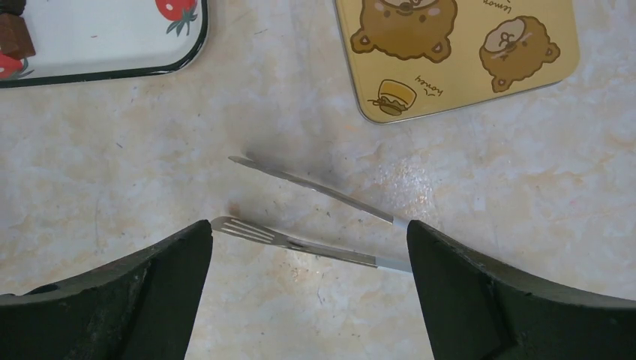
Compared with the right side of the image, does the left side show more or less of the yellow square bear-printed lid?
less
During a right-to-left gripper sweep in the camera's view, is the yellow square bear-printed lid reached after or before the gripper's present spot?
before
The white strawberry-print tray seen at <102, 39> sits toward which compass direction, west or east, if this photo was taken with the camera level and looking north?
west
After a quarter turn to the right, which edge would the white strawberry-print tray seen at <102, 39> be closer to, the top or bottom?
top
